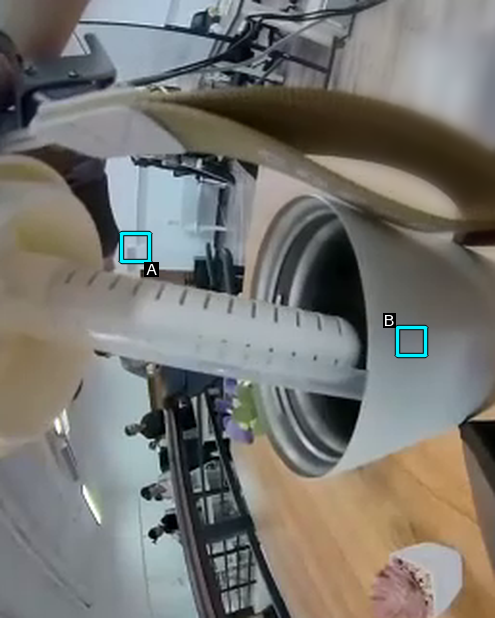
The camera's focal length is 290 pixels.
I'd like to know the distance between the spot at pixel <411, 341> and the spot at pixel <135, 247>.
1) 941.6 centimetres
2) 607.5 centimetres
2

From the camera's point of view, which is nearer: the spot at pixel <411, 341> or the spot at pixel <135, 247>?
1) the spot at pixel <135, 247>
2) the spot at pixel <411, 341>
2

